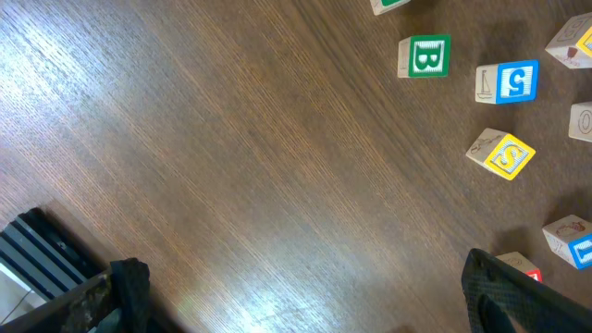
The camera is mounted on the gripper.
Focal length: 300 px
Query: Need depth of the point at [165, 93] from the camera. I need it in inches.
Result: That's 10.8 in.
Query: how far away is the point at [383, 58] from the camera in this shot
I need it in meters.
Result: Estimated at 0.257 m.
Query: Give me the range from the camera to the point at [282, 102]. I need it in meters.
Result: Estimated at 0.271 m.
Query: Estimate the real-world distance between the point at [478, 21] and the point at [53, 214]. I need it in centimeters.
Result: Straight line: 44.6 cm.
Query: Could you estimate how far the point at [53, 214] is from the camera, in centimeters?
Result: Close to 31.3 cm.
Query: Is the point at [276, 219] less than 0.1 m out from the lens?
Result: No
